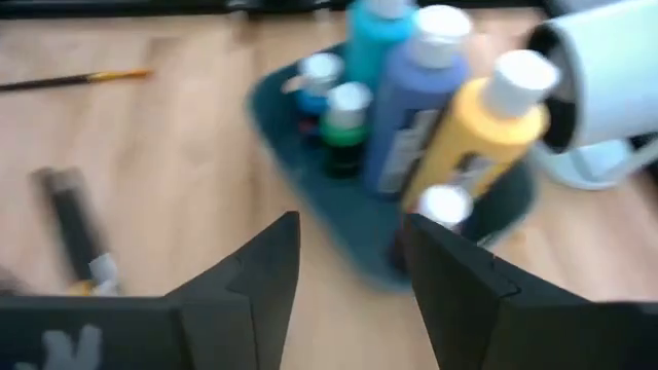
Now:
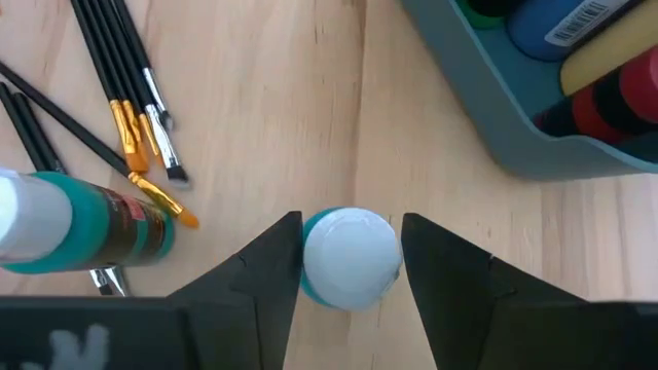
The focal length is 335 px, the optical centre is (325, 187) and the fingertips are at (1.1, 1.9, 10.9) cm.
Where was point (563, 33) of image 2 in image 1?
[387, 186]
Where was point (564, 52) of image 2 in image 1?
[397, 195]
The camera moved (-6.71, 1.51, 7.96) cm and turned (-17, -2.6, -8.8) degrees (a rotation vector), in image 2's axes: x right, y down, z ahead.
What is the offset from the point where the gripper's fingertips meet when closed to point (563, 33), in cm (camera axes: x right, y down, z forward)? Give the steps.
In image 1: (387, 186)
Lens distortion: small
Corrected for the turn = (387, 186) rotated by (17, 2.6, 8.8) degrees = (413, 95)
Disparity in x = 413 - 563 = -150 px
Pixels from centre = 413 - 325 = 88 px
Depth = (focal length * move right - pixels from centre * move ahead) / disparity = (335 * (-6.71) - 88 * 7.96) / (-150) = (-2247.85 - 700.48) / (-150) = -2948.33 / (-150) = 19.7 cm
Right of the camera: about 14.2 cm
Down from the camera: about -9.2 cm
Offset = (right, down, depth) - fingertips = (14.2, -9.2, 19.7) - (1.1, 1.9, 10.9) = (13.1, -11.1, 8.8) cm
If I closed now, would that point be between the fingertips? no
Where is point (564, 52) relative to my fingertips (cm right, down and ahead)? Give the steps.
In image 1: (397, 195)
Lens distortion: small
Corrected for the turn = (397, 195) rotated by (17, 2.6, 8.8) degrees = (421, 106)
Disparity in x = 421 - 564 = -143 px
Pixels from centre = 421 - 325 = 96 px
Depth = (focal length * move right - pixels from centre * move ahead) / disparity = (335 * (-6.71) - 96 * 7.96) / (-143) = (-2247.85 - 764.16) / (-143) = -3012.01 / (-143) = 21.1 cm
Right of the camera: about 15.3 cm
Down from the camera: about -8.6 cm
Offset = (right, down, depth) - fingertips = (15.3, -8.6, 21.1) - (1.1, 1.9, 10.9) = (14.2, -10.5, 10.2) cm
If I closed now, would that point be between the fingertips? no
